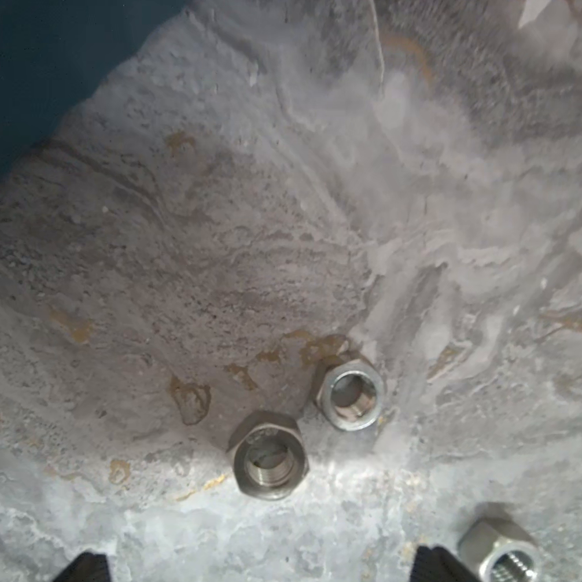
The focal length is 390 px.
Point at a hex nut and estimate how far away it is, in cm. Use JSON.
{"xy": [350, 390], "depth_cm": 12.8}
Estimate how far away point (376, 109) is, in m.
0.117
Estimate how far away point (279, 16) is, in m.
0.110
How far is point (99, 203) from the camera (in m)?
0.115
